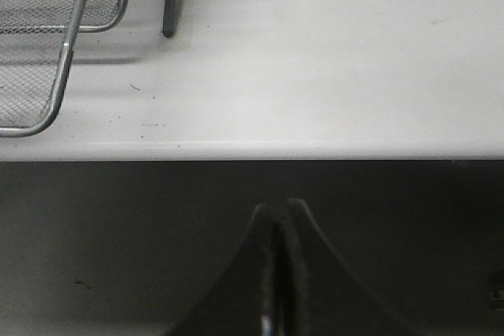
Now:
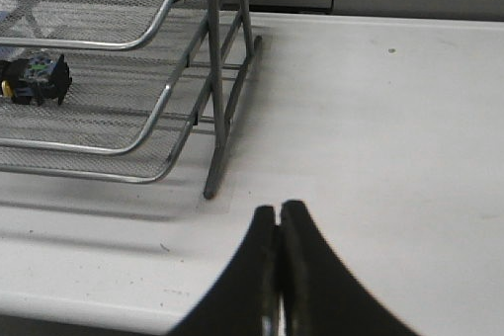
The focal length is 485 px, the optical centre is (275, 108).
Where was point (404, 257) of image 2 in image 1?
[357, 69]
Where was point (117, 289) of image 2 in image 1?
[98, 129]
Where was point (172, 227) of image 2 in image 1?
[138, 68]
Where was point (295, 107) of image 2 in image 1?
out of view
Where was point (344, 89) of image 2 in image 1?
out of view
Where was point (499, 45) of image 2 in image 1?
out of view
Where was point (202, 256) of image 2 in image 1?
[171, 91]
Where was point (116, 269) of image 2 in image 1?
[93, 112]
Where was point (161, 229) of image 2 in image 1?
[128, 71]
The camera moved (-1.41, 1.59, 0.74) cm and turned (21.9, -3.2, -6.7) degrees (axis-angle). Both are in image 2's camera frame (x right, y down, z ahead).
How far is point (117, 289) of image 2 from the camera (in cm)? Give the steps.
Same point in image 1: (98, 129)
Lens distortion: small
Without the rotation = (98, 129) rotated by (-21.9, 3.2, 6.7) degrees = (102, 303)
Shift in x = 102 - 117 = -15 px
Pixels from centre = 102 - 275 = -173 px
Depth = (focal length * move right - pixels from centre * move ahead) / shift = (485 * (-1.41) - (-173) * 0.74) / (-15) = (-683.85 - (-128.02)) / (-15) = -555.83 / (-15) = 37.1 cm
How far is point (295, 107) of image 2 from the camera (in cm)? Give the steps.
Same point in image 1: out of view, so can't triangulate
Estimated depth ~ 54.8 cm
